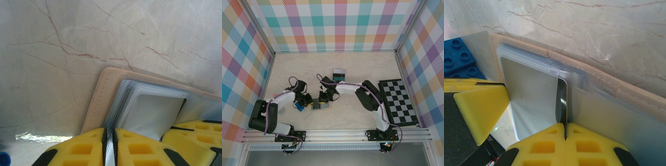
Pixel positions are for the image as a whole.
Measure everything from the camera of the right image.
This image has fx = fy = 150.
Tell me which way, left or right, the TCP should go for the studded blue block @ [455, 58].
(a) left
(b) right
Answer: a
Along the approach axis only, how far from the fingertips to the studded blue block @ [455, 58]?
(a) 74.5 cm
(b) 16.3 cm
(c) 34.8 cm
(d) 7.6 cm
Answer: d
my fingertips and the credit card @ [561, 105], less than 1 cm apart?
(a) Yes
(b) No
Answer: b
